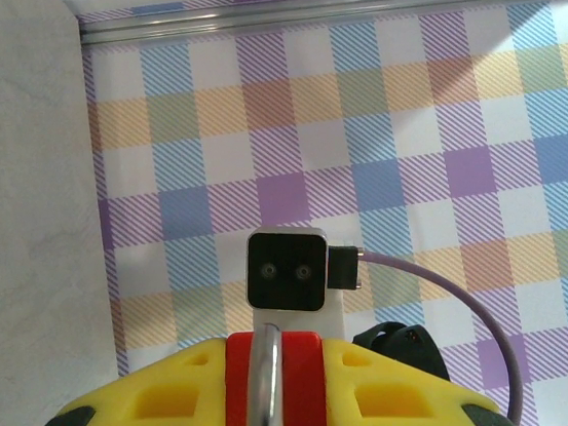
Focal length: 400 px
lens-to-point at x=308, y=261 distance (cm)	20.9
d(the point at x=371, y=197, the point at x=160, y=389) (cm)	69.6
dist the point at x=405, y=115 to the point at x=343, y=421 (cm)	75.4
the point at x=371, y=197 depth estimate (cm)	74.2
distance from the point at x=189, y=336 to the point at x=100, y=208 (cm)	27.3
